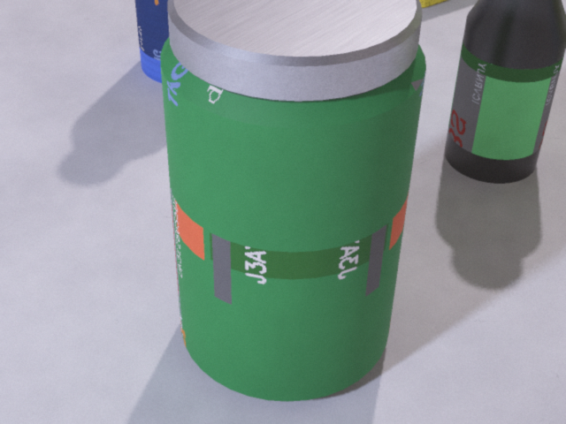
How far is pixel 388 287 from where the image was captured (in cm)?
31.6

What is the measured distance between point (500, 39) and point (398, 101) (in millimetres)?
158

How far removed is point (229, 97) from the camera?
0.252 m

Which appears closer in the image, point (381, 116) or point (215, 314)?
point (381, 116)

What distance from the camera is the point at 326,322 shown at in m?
0.301

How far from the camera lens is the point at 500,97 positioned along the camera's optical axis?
0.411 metres

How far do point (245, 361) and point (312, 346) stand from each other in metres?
0.026

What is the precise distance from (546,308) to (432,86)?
184mm

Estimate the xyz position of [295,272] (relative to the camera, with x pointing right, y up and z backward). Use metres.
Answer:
(0.004, -0.020, -0.283)

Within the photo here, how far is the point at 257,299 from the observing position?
0.292 metres

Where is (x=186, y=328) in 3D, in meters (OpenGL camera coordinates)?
(-0.037, -0.045, -0.334)

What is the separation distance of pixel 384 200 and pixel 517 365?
11.3 cm

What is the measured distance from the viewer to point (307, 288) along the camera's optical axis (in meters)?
0.288

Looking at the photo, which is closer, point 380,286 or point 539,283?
point 380,286

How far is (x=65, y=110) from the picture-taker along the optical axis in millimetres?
486

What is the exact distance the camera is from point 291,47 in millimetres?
243

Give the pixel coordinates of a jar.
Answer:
[289,184]

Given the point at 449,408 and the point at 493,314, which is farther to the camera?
the point at 493,314
